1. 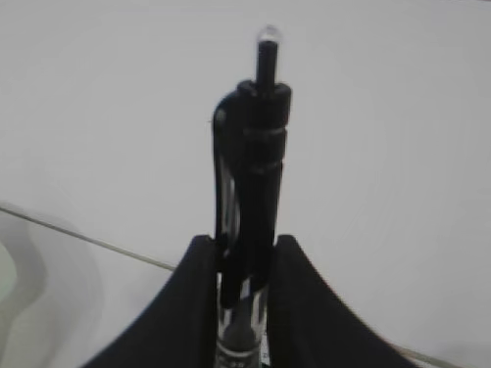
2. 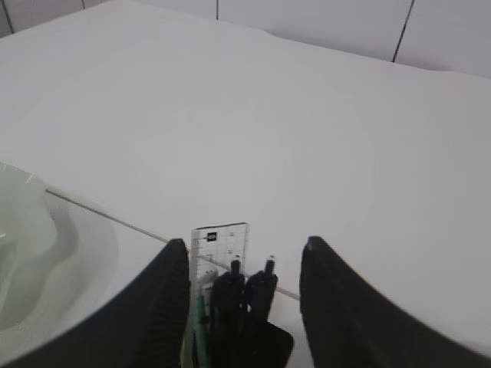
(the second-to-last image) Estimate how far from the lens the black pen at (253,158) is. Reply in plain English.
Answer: From where the picture was taken, the black pen at (253,158) is about 9.5 centimeters away.
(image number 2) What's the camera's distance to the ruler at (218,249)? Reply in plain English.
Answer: From the lens, the ruler at (218,249) is about 18.9 centimeters away.
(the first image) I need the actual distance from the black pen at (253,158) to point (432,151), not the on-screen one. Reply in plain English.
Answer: Going straight from the black pen at (253,158) to point (432,151) covers 37.8 centimeters.
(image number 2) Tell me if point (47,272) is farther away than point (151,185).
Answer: no
